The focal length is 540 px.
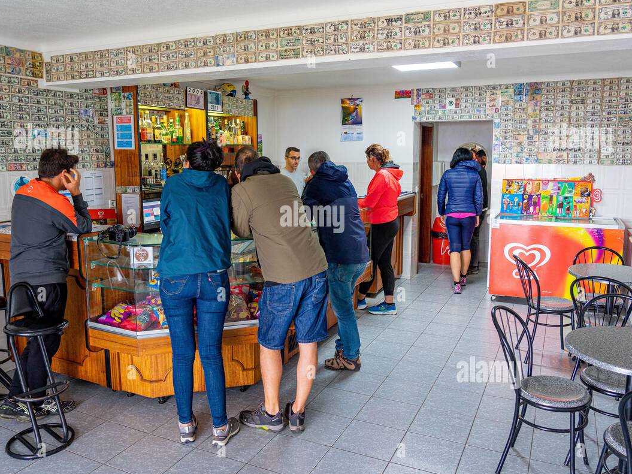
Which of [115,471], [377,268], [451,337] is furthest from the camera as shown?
[377,268]

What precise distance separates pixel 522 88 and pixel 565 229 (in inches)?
78.4

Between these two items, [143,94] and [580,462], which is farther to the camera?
[143,94]

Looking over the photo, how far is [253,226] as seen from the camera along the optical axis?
3.18 metres

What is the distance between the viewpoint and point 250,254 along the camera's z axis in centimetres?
390

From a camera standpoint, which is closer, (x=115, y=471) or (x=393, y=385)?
(x=115, y=471)

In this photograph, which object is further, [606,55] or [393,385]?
[606,55]

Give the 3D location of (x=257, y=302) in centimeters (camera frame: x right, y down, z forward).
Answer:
(-43, 48, 396)

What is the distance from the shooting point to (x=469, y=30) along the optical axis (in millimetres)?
3516

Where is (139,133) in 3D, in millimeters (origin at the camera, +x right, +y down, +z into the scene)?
(-1800, -1052, 5507)

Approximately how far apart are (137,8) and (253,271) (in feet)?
6.64

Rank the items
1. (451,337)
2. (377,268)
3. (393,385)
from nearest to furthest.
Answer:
(393,385)
(451,337)
(377,268)

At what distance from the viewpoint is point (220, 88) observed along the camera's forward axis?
22.7 ft

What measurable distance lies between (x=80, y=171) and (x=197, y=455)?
3197 mm

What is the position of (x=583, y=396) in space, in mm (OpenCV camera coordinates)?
(1349, 804, 2713)

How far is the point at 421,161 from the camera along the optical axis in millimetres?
8257

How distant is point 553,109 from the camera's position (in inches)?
263

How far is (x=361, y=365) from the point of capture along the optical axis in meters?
4.46

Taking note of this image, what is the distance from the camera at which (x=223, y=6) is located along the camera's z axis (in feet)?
12.5

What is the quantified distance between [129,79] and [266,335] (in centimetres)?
275

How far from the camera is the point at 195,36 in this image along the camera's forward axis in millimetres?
4319

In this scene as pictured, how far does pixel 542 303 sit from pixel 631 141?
3.26 metres

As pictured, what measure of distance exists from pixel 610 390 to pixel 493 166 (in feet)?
15.1
